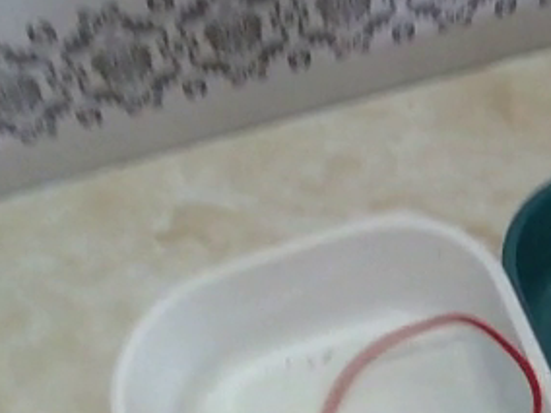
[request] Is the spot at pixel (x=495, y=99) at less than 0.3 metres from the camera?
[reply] Nope
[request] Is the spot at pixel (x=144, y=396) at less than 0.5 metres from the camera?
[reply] Yep
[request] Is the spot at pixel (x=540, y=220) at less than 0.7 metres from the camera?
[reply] Yep
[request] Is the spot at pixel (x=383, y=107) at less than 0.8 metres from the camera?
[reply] Yep
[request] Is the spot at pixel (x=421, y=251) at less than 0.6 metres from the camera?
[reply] Yep
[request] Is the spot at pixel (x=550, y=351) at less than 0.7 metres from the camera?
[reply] Yep
